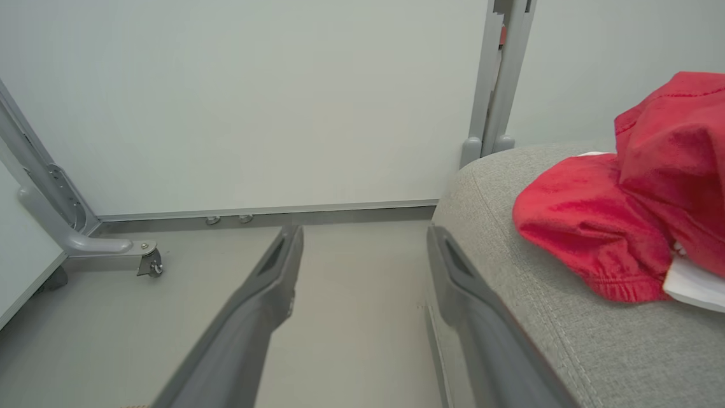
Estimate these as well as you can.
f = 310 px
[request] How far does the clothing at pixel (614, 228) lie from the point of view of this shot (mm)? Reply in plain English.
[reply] The camera sees the clothing at pixel (614, 228) at a depth of 206 millimetres.
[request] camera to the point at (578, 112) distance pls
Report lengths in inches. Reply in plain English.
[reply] The point at (578, 112) sits 25 inches from the camera.
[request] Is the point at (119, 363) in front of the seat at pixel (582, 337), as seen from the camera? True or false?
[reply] false
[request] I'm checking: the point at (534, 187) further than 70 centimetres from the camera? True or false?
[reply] false
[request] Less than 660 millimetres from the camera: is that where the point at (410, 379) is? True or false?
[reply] true
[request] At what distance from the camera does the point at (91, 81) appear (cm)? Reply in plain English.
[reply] The z-distance from the camera to the point at (91, 81) is 59 centimetres.
